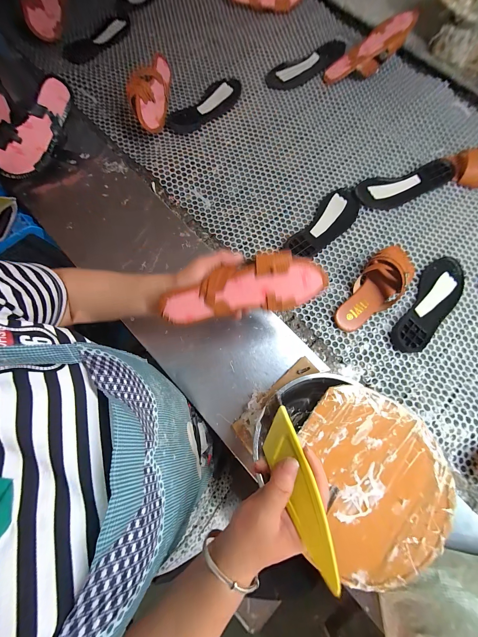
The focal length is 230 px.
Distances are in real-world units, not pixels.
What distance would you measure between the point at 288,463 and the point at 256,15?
52.10 inches

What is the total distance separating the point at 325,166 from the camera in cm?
60.3

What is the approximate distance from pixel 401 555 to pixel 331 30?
1.335 meters

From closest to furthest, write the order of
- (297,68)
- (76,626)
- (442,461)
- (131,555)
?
(76,626) → (131,555) → (442,461) → (297,68)

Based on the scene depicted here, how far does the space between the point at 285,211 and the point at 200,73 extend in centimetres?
60.6

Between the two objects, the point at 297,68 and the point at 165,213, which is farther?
the point at 297,68

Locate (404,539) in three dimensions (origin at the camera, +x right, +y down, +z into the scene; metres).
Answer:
(0.227, 0.303, 0.313)

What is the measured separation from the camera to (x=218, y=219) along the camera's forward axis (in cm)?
54.6

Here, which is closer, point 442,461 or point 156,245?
point 442,461

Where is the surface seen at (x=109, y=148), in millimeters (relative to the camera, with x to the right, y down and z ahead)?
(-335, -438, 590)

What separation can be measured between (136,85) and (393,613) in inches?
45.85

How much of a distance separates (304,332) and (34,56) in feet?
3.949

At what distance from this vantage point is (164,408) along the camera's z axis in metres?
0.306

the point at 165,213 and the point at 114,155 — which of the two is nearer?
the point at 165,213

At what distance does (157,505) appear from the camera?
0.223 m

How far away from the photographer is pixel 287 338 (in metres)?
0.462

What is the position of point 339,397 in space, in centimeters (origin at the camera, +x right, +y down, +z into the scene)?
(15.7, 12.3, 35.7)

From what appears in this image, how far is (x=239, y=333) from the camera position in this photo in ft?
1.501

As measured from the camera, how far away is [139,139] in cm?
61.2

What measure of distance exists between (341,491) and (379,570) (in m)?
0.101

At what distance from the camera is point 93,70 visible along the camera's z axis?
734 millimetres

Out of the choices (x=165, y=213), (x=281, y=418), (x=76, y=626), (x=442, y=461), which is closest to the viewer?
(x=76, y=626)

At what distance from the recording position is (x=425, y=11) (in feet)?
2.106
